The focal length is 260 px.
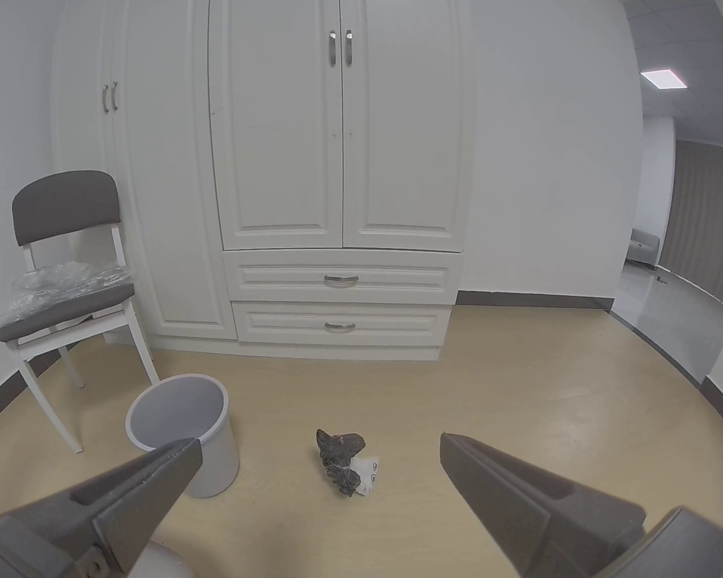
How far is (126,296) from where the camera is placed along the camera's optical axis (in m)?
0.474

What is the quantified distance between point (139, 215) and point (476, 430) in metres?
1.333

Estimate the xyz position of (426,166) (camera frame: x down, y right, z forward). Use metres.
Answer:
(-0.361, 0.201, 0.746)

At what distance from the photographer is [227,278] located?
81.7 centimetres

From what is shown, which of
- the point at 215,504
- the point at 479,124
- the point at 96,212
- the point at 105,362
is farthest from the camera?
the point at 479,124

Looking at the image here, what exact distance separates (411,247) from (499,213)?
2.845 ft

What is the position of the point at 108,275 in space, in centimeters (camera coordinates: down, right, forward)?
(-5.0, -64.0, 47.8)

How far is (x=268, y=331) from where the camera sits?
919 mm

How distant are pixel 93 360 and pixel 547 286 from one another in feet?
8.454

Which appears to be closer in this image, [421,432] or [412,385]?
[421,432]

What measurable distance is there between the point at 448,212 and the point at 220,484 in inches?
38.04

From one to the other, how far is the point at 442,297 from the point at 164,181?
101.9 cm

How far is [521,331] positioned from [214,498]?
150.2 cm

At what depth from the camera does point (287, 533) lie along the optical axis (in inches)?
15.61

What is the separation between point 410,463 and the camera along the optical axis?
60.0 cm

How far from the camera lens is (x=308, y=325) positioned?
3.009ft

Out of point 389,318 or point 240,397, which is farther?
point 389,318

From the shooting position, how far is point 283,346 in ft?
3.138

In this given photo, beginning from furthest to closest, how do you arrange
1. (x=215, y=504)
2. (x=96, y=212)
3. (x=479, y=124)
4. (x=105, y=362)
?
(x=479, y=124) > (x=105, y=362) > (x=96, y=212) > (x=215, y=504)

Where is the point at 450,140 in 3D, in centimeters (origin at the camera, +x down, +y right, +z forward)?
(-43.8, 27.3, 71.9)

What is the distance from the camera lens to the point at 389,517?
0.459 m

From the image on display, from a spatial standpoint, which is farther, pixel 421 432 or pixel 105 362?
pixel 105 362

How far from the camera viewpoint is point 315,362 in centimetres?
97.7
